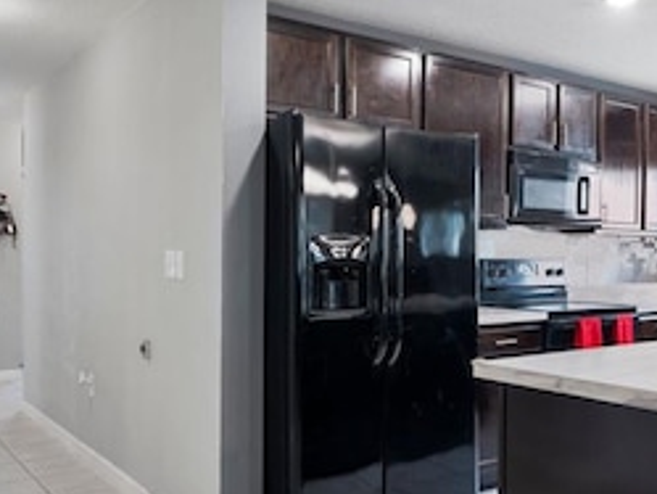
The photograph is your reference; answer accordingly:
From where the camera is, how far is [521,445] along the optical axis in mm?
2083

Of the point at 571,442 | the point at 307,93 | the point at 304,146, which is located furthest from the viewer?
the point at 307,93

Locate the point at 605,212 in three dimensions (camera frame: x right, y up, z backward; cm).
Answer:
(180, 23, -500)

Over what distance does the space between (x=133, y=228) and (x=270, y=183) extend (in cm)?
115

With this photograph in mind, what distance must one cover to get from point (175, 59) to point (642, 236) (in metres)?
3.39

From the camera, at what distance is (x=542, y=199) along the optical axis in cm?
464

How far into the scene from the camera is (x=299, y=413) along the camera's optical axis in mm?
3188

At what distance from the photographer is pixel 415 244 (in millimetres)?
3401

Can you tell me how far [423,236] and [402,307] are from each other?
1.04 feet

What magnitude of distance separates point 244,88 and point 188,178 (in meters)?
0.49

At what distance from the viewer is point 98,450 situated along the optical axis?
4.76m

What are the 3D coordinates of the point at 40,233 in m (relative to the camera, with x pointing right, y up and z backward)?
(-1.90, 0.08, -6.21)

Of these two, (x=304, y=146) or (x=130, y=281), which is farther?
(x=130, y=281)

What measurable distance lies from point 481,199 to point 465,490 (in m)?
1.70

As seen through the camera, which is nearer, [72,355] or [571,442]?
[571,442]

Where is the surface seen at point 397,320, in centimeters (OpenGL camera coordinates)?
(30, -31, -336)

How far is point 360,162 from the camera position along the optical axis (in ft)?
10.8

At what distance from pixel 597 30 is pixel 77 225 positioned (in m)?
3.23

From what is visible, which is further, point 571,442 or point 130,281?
point 130,281

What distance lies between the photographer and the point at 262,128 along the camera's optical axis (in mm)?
3408

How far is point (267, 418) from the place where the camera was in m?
3.37

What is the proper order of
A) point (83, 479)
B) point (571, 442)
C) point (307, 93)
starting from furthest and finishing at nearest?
1. point (83, 479)
2. point (307, 93)
3. point (571, 442)

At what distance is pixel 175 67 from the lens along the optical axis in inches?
149
